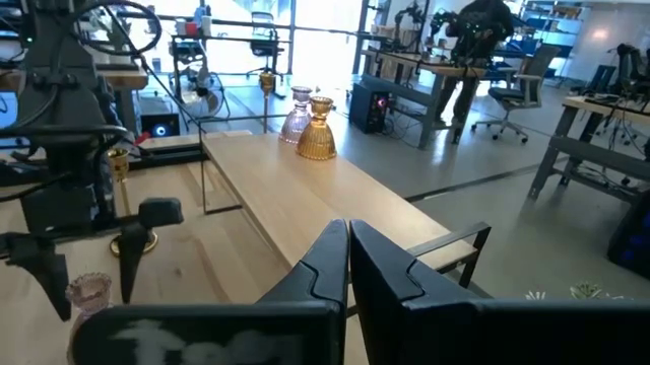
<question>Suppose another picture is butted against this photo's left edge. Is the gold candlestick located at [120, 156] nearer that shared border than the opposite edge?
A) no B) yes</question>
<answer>B</answer>
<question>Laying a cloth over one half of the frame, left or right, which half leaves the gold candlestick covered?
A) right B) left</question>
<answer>B</answer>
